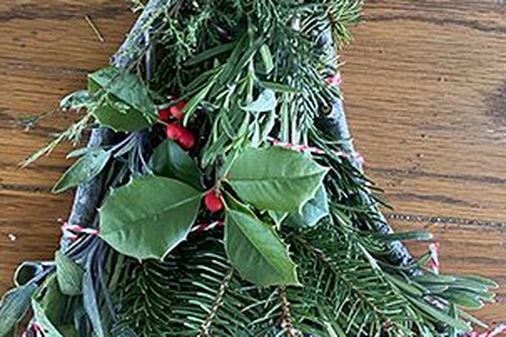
Judging by the image, how wide do you think the green leaf near column 149, row 216 is? (Unit: centimeters) Answer in JSON.
=> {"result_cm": 3.6}
